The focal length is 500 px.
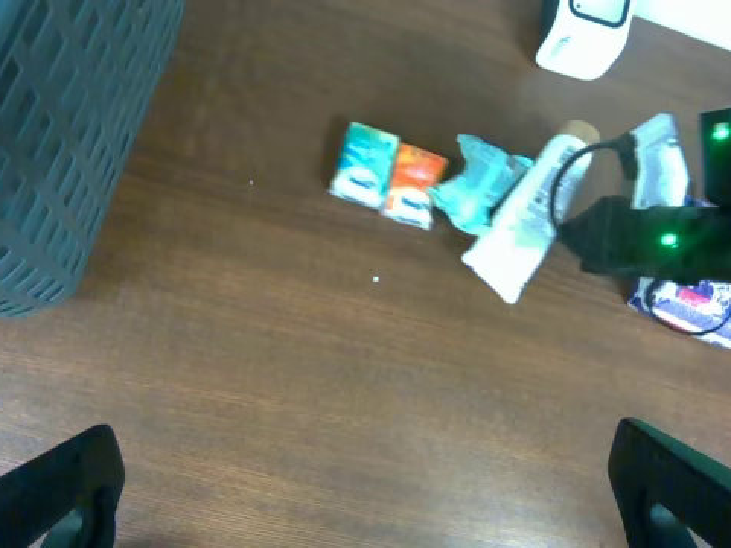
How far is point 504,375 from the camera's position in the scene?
48.1 centimetres

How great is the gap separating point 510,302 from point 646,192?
159 mm

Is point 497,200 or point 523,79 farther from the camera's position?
point 523,79

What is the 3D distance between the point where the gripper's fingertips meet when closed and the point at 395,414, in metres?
0.37

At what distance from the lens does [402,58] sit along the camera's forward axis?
1.820ft

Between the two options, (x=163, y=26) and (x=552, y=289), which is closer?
(x=163, y=26)

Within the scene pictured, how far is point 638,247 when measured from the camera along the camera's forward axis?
0.39m

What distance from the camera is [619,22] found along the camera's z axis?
1.795 feet

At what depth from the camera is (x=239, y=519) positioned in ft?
1.31

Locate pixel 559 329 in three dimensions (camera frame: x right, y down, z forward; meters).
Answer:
(0.200, 0.057, 0.506)

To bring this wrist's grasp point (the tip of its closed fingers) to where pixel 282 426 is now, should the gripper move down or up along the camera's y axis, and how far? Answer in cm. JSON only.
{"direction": "down", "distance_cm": 9.8}

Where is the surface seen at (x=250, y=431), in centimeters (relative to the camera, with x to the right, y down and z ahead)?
(-9.8, 13.4, 42.0)

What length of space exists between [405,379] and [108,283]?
0.28 meters

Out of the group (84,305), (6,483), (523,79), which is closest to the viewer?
(6,483)

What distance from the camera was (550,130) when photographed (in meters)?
0.57

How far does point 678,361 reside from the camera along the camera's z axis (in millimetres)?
527

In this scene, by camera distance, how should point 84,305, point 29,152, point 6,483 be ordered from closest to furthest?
point 6,483, point 29,152, point 84,305

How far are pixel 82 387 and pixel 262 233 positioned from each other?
198mm

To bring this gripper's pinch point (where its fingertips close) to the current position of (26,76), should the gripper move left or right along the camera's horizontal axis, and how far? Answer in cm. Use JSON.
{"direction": "left", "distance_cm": 16.1}

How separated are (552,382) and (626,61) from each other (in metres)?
0.43

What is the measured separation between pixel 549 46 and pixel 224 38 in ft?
1.19

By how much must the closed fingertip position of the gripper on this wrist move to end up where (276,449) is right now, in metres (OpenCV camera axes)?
(-0.076, 0.116, 0.325)

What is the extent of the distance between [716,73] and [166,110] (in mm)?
701

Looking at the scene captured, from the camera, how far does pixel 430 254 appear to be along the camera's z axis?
1.633 feet

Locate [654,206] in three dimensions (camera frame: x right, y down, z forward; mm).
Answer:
(234, -55, 396)

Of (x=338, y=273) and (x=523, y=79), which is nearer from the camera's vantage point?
(x=338, y=273)

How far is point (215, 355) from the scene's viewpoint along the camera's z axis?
43.0 cm
